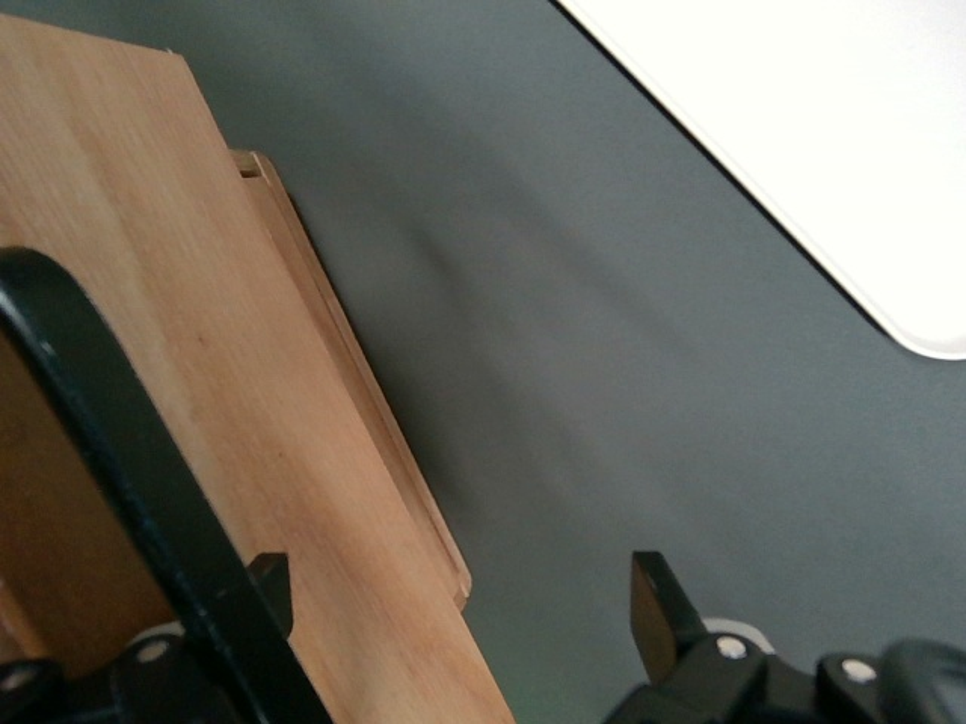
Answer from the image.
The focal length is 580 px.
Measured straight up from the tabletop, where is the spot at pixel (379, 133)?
0.0 cm
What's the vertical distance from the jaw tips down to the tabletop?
22.2 cm
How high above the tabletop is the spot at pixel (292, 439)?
20.8 cm
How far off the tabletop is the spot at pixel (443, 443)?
0.0 cm
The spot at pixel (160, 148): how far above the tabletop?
20.0 cm
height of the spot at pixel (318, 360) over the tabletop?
17.6 cm
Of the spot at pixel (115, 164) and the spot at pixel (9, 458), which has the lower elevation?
The spot at pixel (115, 164)
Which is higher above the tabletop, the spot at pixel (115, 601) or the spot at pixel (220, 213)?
The spot at pixel (115, 601)
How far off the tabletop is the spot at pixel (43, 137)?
23.5 cm
